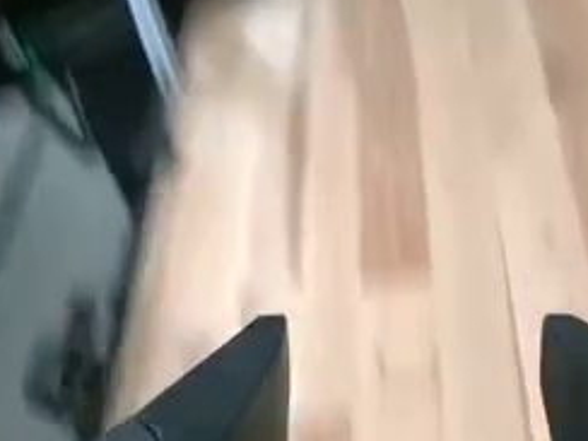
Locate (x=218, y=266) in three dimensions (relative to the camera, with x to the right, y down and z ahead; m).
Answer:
(-0.051, 0.031, 0.543)

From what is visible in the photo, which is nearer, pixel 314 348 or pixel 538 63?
pixel 314 348

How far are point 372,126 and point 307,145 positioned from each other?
5.3cm

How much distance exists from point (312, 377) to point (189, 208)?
20.7 cm

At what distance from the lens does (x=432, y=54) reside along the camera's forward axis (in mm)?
556

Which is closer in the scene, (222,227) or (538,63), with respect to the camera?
(538,63)

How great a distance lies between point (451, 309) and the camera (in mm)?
419

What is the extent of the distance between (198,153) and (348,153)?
0.152 meters

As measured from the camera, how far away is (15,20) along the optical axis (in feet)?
2.882

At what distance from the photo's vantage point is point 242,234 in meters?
0.551

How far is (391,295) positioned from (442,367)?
60mm

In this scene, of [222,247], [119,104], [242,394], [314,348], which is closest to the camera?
[242,394]

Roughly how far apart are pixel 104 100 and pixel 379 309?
0.460 m

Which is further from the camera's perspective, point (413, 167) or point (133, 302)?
point (133, 302)

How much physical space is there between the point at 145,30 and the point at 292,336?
0.386 m

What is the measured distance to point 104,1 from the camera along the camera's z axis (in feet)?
2.820

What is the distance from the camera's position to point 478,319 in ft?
1.335

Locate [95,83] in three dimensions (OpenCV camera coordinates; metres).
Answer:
(-0.209, -0.145, 0.836)

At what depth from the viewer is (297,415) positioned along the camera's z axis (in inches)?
17.10

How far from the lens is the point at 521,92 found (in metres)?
0.486

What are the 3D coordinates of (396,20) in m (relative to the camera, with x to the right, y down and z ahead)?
(0.081, -0.156, 0.603)

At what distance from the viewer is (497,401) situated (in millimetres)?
375

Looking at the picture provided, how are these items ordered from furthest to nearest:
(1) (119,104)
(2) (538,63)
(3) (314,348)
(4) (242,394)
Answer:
(1) (119,104)
(2) (538,63)
(3) (314,348)
(4) (242,394)
